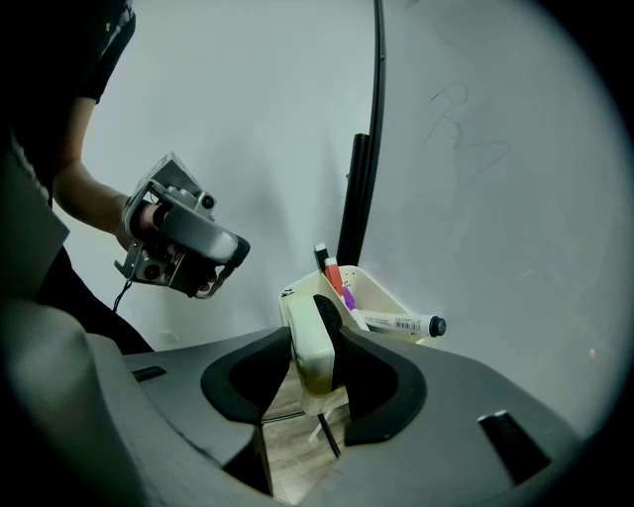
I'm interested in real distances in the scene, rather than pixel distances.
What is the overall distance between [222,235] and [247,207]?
51.1 centimetres

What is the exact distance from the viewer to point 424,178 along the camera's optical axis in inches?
3.83

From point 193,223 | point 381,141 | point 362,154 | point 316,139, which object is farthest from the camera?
point 316,139

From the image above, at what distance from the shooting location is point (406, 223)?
0.389 ft

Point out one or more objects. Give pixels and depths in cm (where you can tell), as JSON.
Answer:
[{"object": "cream rectangular whiteboard eraser", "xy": [307, 361], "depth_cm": 7.9}, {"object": "red-capped marker", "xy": [332, 275], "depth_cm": 15.6}, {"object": "cream plastic box", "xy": [381, 294], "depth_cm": 14.7}, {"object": "white black-capped marker", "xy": [396, 324], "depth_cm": 11.0}, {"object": "white whiteboard", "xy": [495, 149]}]

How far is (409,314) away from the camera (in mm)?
110

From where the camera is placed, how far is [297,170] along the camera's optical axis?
0.56 metres

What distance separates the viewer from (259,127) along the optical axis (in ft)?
1.44

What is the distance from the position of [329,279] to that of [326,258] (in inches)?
0.89

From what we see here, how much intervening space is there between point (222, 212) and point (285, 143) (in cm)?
36.2

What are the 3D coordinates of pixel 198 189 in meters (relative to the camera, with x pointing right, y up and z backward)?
(-0.153, 0.080, -0.156)

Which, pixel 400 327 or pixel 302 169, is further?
pixel 302 169

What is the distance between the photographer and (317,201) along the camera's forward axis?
0.64 m

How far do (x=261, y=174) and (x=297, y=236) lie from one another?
29.7cm

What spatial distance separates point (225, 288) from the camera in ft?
2.03

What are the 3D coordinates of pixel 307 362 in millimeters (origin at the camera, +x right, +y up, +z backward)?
(-6, -68, -80)

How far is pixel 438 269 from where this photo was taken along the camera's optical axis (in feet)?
0.30

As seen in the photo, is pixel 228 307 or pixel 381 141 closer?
pixel 381 141
